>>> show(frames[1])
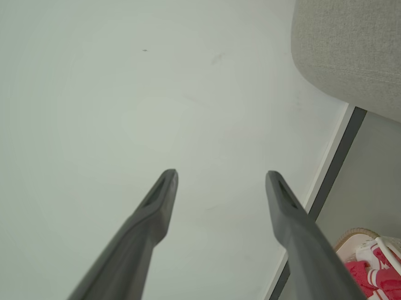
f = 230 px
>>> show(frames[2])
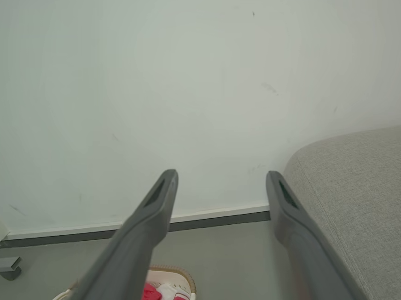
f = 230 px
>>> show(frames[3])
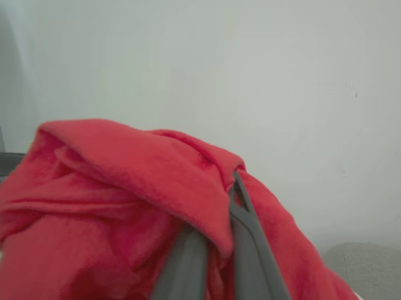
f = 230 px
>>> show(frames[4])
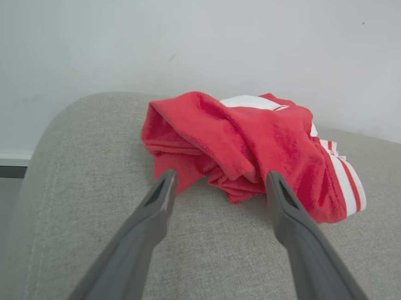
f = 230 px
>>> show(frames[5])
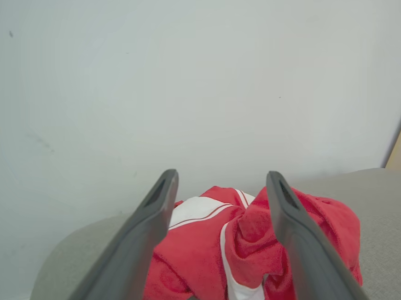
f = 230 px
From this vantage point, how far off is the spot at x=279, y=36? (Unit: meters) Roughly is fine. 0.51
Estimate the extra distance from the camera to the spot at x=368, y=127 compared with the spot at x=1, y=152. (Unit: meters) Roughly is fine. 0.44
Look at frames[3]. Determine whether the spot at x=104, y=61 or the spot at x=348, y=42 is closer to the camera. spot at x=348, y=42
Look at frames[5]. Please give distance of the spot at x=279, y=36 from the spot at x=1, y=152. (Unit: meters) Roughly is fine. 0.58
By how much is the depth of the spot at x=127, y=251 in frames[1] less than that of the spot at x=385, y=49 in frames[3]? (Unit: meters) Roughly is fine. 0.33
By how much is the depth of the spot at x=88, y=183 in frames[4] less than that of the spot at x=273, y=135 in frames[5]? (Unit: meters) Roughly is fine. 0.43
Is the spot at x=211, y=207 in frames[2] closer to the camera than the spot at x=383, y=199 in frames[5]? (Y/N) N.
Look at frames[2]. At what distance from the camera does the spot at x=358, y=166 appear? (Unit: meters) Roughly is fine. 0.32
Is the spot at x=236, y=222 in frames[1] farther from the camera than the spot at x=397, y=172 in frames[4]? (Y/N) Y.
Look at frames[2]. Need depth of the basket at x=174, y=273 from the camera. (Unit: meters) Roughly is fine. 0.48
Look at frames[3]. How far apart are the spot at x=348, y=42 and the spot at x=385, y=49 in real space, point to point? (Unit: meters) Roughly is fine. 0.07
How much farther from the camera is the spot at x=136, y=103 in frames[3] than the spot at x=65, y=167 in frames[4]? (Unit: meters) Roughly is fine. 0.49
